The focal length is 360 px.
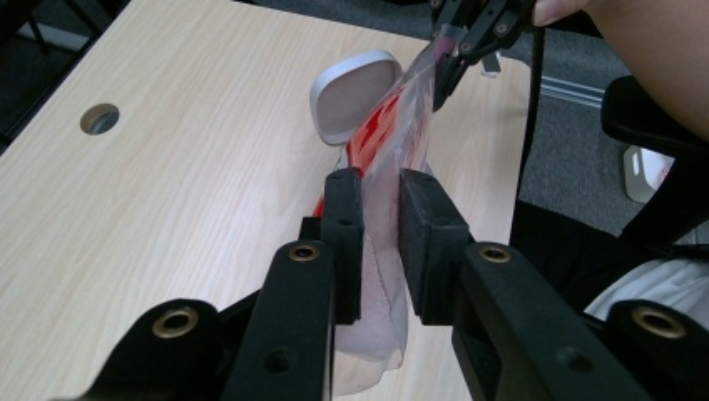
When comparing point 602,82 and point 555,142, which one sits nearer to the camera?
point 555,142

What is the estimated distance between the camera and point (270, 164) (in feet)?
1.397

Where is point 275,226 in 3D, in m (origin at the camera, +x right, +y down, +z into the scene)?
(-0.086, 0.028, 0.393)

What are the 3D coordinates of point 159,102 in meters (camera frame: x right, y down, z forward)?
(-0.252, -0.127, 0.468)

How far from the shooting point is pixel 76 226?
39.8 cm

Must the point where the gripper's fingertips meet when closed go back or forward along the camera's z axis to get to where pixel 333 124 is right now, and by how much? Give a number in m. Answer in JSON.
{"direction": "forward", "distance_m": 0.175}

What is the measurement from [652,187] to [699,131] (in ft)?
2.577

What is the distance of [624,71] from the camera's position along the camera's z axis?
4.144 feet

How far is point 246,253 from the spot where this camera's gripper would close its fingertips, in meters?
0.298

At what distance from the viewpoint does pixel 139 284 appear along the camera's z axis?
369 millimetres

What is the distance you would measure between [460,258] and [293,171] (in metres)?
0.354

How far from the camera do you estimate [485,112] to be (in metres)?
0.451

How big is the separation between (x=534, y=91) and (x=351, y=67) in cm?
28.1

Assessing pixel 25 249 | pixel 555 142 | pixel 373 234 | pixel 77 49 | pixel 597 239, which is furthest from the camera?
pixel 77 49

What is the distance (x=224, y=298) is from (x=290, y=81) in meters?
0.285

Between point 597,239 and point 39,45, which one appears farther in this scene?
point 39,45

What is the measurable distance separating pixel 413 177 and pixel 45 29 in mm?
1902

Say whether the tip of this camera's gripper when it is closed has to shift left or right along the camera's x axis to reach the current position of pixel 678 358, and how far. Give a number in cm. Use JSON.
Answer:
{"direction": "right", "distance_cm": 3.9}

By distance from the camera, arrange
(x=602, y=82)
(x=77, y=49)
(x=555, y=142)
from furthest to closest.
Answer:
(x=77, y=49) > (x=602, y=82) > (x=555, y=142)

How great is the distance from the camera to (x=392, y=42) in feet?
1.652

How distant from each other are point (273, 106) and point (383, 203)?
384 mm

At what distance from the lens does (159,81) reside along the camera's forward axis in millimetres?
483

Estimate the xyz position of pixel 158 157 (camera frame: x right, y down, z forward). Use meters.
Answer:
(-0.235, -0.051, 0.432)

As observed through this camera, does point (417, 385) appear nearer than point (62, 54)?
Yes

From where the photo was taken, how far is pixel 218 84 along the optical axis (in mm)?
478

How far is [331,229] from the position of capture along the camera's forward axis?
3.28 inches

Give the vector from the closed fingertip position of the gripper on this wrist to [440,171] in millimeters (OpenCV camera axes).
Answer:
(90, -41, 304)
